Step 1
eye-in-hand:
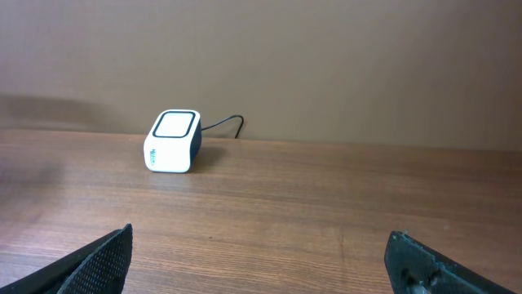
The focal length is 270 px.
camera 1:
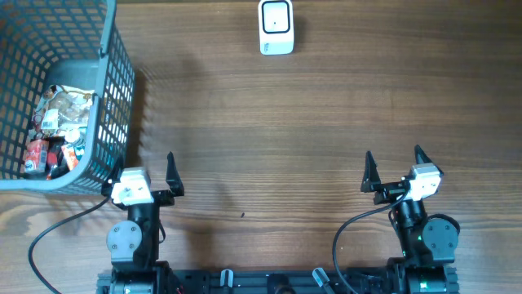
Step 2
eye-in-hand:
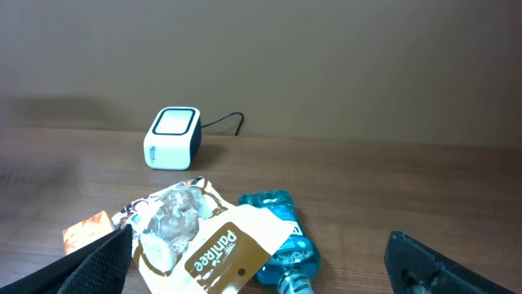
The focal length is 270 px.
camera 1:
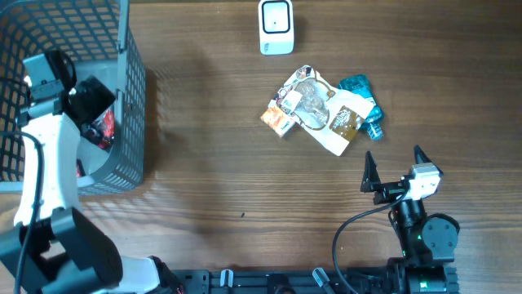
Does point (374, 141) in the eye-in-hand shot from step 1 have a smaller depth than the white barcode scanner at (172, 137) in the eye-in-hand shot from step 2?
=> No.
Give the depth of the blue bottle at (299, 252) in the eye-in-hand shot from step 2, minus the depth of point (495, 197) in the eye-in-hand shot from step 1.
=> -0.148 metres.
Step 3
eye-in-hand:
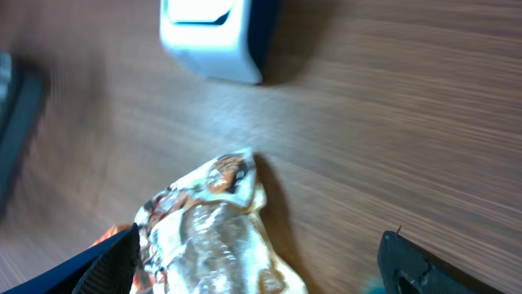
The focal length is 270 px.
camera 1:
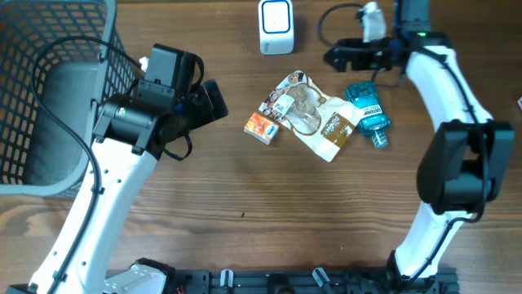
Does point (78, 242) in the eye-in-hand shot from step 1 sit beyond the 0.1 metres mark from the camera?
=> Yes.
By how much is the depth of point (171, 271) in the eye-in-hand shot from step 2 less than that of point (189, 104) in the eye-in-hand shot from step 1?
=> 0.342 metres.
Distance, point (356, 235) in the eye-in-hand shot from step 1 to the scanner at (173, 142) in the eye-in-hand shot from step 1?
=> About 0.339 metres.
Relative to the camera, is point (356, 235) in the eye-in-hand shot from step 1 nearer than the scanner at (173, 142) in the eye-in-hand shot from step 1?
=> Yes.
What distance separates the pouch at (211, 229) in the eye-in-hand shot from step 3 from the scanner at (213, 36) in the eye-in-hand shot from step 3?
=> About 0.155 metres.
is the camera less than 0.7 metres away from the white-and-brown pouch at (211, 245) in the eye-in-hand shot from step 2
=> Yes.
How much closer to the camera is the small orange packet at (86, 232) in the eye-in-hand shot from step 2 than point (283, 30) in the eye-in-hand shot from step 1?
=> 0.225 metres.
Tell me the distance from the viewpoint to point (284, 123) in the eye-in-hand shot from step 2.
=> About 0.615 metres.
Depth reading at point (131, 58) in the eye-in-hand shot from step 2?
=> About 0.592 metres.
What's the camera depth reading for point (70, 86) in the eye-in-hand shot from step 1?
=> About 0.641 metres.
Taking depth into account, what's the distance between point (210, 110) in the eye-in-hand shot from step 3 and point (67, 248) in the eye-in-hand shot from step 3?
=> About 0.267 metres.
